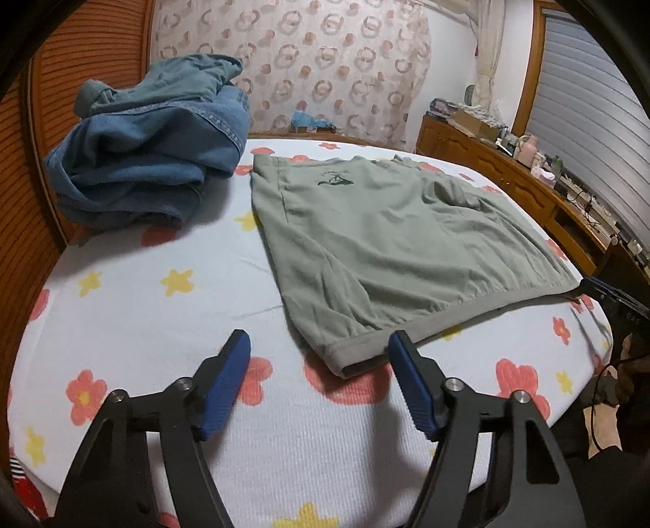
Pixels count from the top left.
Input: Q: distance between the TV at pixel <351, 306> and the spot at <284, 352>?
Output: Not in this picture.
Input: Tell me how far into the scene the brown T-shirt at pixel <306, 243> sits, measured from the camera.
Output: Not in frame.
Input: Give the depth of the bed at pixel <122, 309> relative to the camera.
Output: 4.9 inches.
